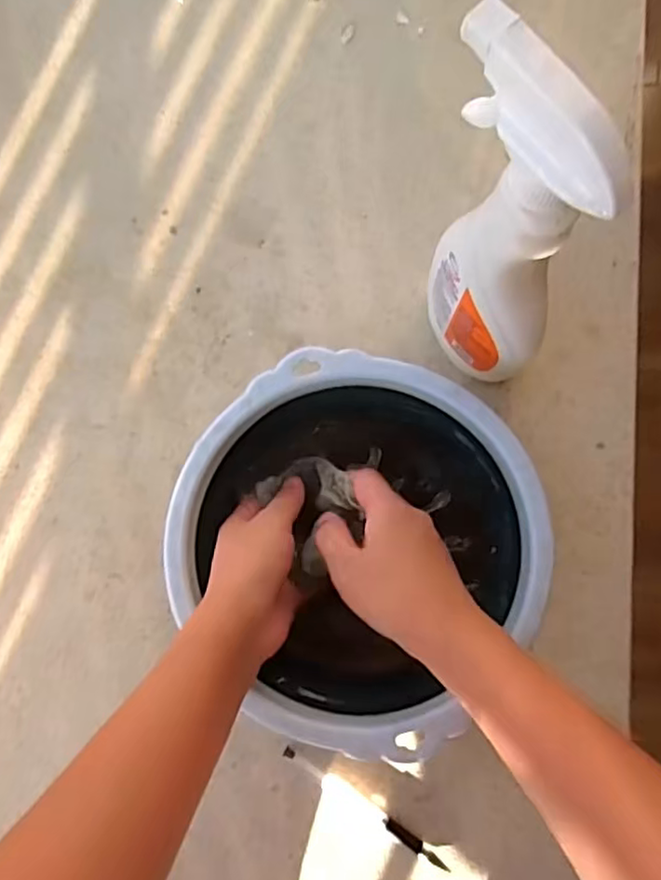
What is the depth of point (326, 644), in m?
0.39
